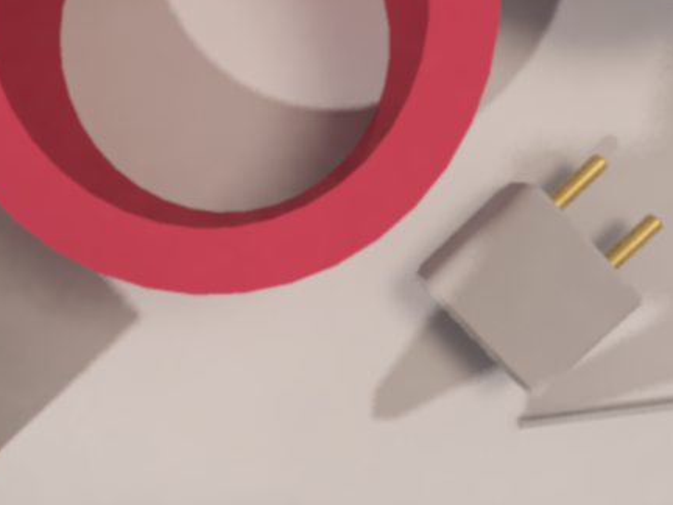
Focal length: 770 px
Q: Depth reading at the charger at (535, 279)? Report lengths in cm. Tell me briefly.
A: The charger at (535, 279) sits about 17.1 centimeters away.
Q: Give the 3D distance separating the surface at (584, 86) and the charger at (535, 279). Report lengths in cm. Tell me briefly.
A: That's roughly 4.9 centimeters.
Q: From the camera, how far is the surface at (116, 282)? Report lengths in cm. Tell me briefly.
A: 18.2 centimeters, roughly.
